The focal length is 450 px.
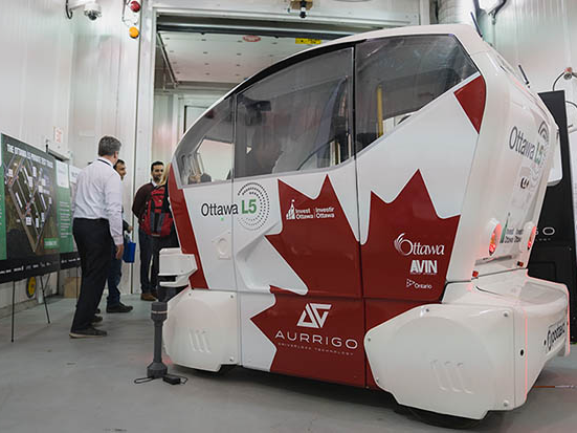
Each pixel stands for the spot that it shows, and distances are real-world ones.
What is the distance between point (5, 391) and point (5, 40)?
148 inches

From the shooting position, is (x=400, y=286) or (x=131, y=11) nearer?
(x=400, y=286)

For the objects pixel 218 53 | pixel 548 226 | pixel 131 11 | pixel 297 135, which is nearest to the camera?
pixel 297 135

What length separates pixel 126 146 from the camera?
22.4 ft

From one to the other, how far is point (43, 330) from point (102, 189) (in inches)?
57.6

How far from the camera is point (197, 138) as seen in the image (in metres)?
2.85

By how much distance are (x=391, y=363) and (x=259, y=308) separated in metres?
0.80

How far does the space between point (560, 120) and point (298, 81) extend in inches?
76.3

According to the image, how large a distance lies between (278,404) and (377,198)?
111 cm

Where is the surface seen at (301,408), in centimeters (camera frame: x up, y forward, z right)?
(-92, 217, 6)

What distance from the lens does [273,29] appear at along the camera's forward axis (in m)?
7.65

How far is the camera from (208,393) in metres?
2.41

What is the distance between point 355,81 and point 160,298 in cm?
198

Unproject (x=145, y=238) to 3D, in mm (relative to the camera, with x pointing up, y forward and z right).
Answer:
(-289, 5999, -1878)

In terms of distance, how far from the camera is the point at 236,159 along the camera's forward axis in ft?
8.62

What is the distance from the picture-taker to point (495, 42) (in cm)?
681

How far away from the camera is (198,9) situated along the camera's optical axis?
7.21 m

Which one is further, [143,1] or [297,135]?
[143,1]

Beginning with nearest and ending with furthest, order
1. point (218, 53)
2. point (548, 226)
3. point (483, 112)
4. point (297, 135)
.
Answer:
point (483, 112) → point (297, 135) → point (548, 226) → point (218, 53)

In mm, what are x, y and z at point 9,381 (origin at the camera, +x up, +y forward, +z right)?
(-942, 2643, -1594)

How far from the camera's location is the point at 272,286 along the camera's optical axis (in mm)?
2404

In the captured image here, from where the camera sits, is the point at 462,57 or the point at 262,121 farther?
the point at 262,121

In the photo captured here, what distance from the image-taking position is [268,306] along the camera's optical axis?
243 cm
